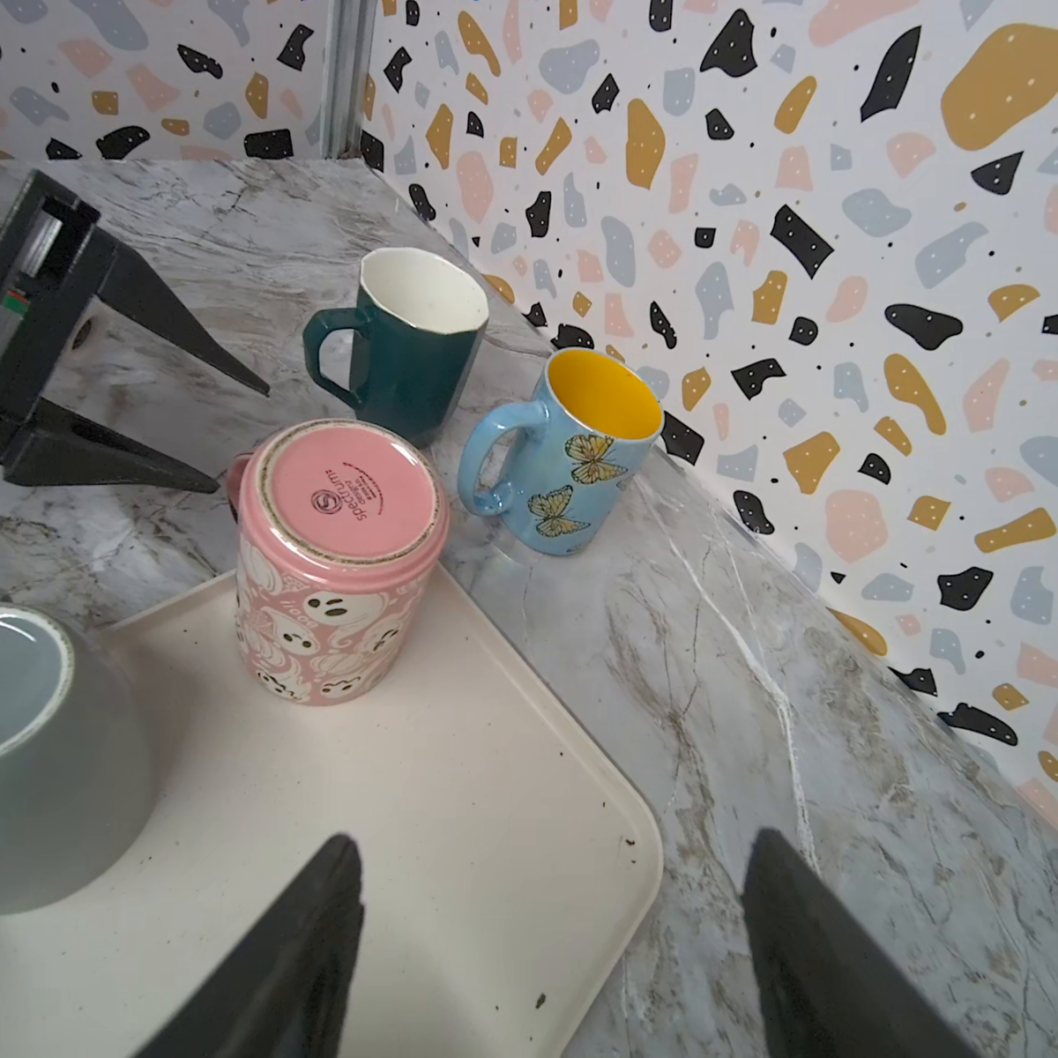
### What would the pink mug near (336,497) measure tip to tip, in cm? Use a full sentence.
In the real world, the longest dimension of the pink mug near (336,497) is about 13.3 cm.

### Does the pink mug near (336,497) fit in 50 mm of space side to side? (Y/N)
N.

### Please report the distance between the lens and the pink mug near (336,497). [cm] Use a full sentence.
The camera sees the pink mug near (336,497) at a depth of 25.1 cm.

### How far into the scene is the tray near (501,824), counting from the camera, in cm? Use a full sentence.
Relative to the camera, the tray near (501,824) sits at a depth of 31.0 cm.

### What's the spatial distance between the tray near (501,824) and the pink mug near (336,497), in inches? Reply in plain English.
Straight-line distance, the tray near (501,824) to the pink mug near (336,497): 7.1 in.

